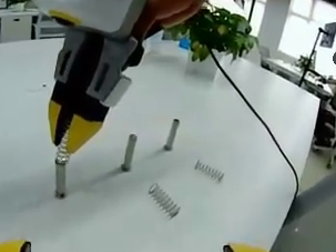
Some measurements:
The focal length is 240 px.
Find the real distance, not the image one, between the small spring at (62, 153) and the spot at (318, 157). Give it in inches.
Taking depth into account, the small spring at (62, 153) and the spot at (318, 157) are 131.9in apart.
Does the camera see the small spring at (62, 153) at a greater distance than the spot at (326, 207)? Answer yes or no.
no
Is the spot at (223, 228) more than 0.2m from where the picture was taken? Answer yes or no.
yes
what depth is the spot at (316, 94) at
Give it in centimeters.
The spot at (316, 94) appears at a camera distance of 283.5cm.
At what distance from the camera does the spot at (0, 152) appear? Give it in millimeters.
Relative to the camera, the spot at (0, 152) sits at a depth of 294mm.
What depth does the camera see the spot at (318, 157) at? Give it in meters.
The depth of the spot at (318, 157) is 2.728m.
